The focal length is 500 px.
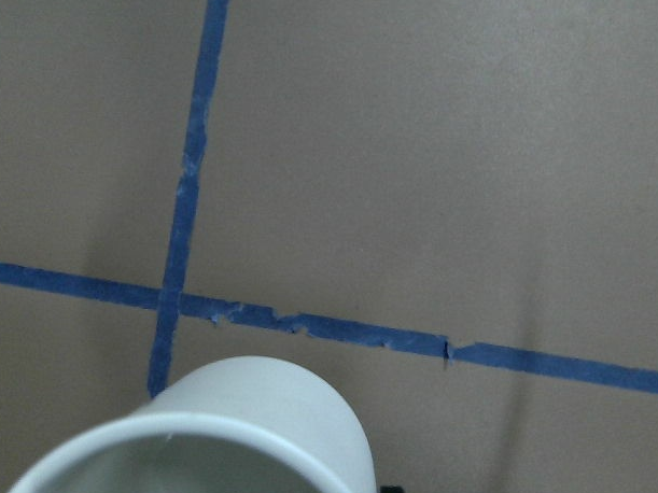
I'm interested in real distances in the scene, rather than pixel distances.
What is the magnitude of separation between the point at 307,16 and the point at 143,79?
0.08 meters

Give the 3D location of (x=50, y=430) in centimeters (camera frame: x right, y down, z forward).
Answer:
(-12.4, 8.2, 22.1)

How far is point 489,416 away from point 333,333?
0.08 m

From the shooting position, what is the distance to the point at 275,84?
0.737 feet

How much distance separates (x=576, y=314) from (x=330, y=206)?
118 mm

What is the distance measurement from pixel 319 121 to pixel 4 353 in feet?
0.58

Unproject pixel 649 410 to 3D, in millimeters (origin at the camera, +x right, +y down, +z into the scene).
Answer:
(139, 71, 214)

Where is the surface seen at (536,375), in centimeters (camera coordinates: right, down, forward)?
(9.0, 5.6, 21.6)

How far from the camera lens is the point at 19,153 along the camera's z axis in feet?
0.74

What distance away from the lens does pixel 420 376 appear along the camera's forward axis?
21.8cm

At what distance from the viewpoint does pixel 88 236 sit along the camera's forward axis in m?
0.22

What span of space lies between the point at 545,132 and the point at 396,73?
0.07 m

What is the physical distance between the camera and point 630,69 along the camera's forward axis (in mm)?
220

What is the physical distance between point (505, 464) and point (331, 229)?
127 millimetres

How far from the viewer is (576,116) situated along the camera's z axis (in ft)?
0.72

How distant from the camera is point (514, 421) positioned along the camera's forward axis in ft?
0.71

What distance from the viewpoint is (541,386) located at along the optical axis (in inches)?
8.50

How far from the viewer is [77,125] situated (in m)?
0.23
